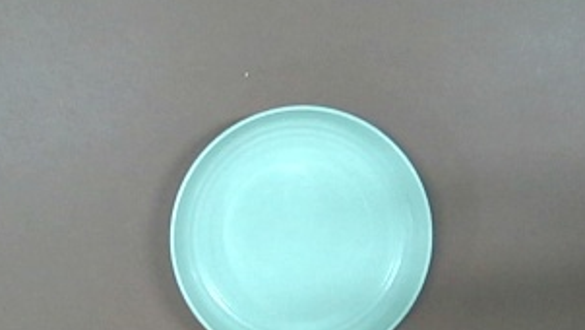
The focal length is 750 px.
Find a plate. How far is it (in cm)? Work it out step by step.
Location: (301, 224)
Edges: (171, 237), (431, 237)
Size in the image = 431 - 171 = 260 px
True size ≈ 18.2 cm
Distance from the camera = focal length * true size / size in the image = 750 * 18.2 / 260 = 52.5 cm
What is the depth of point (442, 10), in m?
0.519
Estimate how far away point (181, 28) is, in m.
0.520
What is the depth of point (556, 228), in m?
0.542
